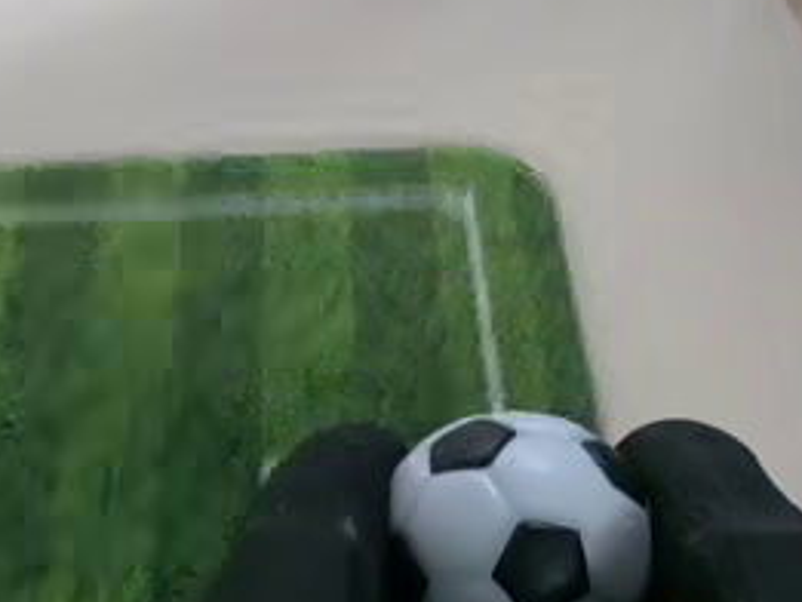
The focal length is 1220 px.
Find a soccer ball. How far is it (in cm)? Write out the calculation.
Position in the image: (517, 511)
Edges: (403, 571), (648, 543)
Apparent size = √((648 - 403)² + (571 - 543)²) = 247 px
Real size ≈ 1.7 cm
Depth = focal length · real size / apparent size = 1220 · 1.7 / 247 = 8.4 cm
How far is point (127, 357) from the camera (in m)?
0.17
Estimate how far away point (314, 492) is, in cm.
8.5
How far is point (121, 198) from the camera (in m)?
0.19
